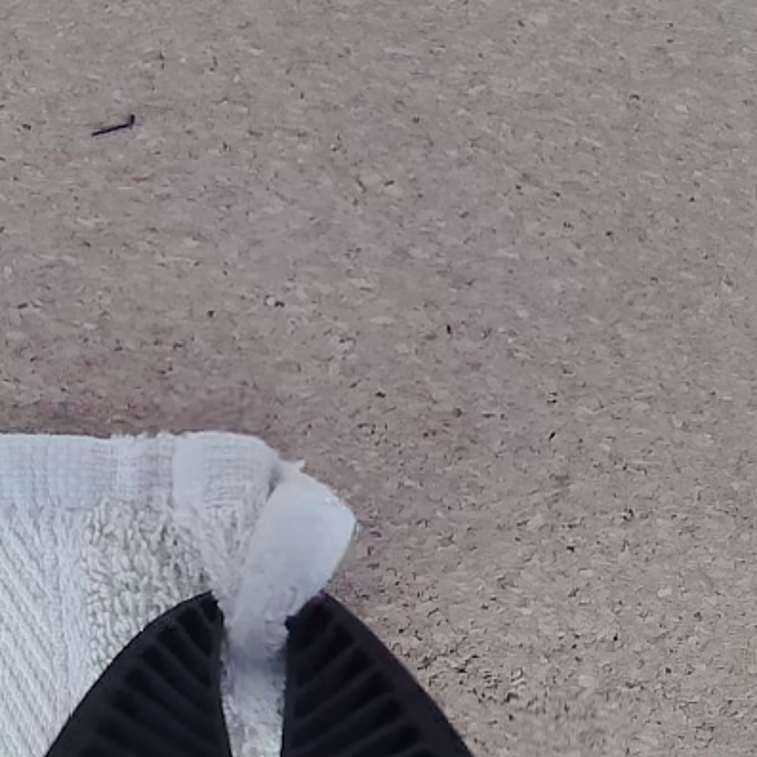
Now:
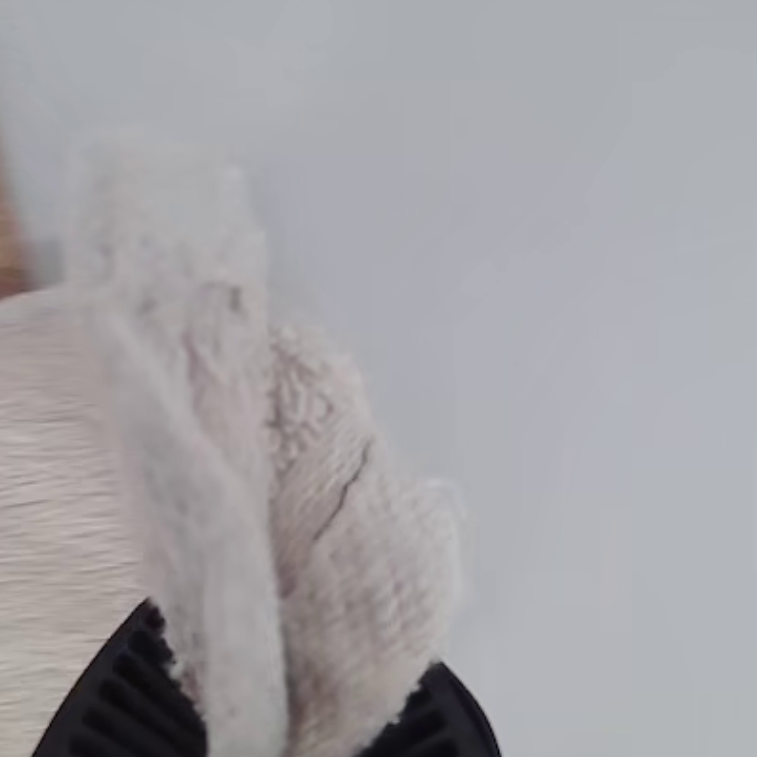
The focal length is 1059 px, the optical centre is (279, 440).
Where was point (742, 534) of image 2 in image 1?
out of view
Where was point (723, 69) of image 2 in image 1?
out of view
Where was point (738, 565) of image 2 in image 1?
out of view
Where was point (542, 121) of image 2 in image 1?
out of view
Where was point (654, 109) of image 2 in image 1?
out of view
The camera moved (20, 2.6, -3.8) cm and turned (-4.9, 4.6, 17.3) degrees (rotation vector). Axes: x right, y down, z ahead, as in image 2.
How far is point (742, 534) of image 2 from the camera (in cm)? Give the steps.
Same point in image 1: out of view, so can't triangulate
Depth by eye ≈ 22.7 cm
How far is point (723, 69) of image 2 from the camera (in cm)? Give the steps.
Same point in image 1: out of view, so can't triangulate
Depth by eye ≈ 22.7 cm
